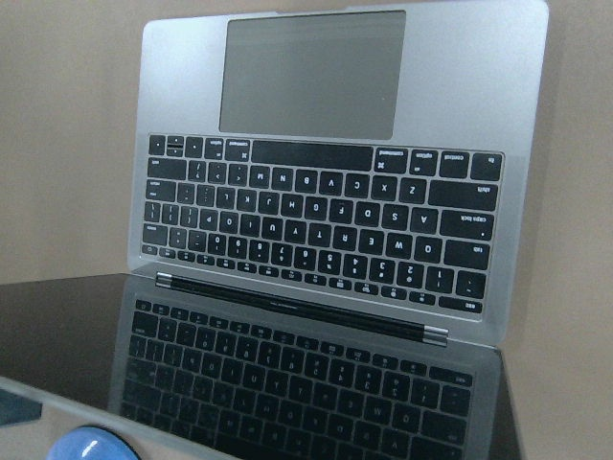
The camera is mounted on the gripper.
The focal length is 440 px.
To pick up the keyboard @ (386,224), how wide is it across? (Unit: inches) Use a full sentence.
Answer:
The true width of the keyboard @ (386,224) is 4.1 in.
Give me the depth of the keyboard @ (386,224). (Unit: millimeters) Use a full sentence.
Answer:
The camera sees the keyboard @ (386,224) at a depth of 298 mm.
